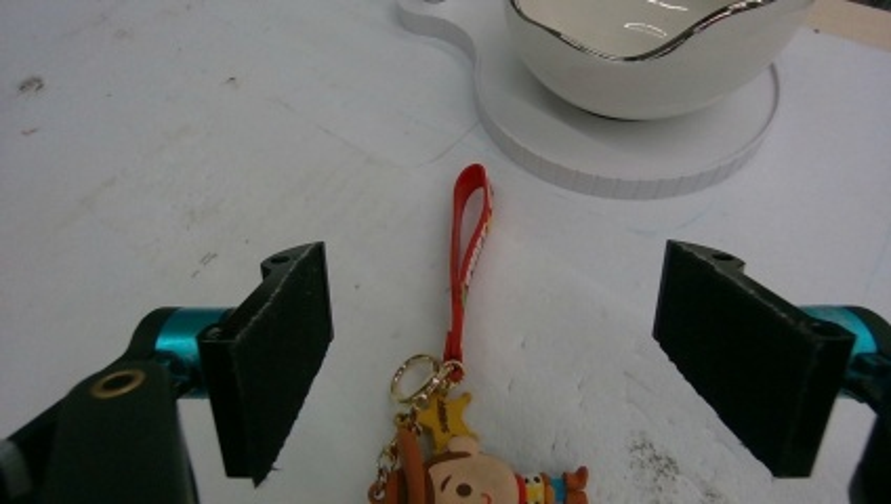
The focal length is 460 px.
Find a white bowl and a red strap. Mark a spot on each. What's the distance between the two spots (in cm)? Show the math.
White bowl: at (639, 57), depth ≈ 18.0 cm
Red strap: at (471, 181), depth ≈ 23.8 cm
Offset across the image ≈ 7.5 cm
Depth offset = 23.8 - 18.0 = 5.8 cm
Total distance = √(offset across the image² + depth offset²) = √(7.5² + 5.8²) = 9.5 cm
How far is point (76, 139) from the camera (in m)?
0.293
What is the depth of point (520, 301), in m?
0.207
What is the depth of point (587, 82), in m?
0.202
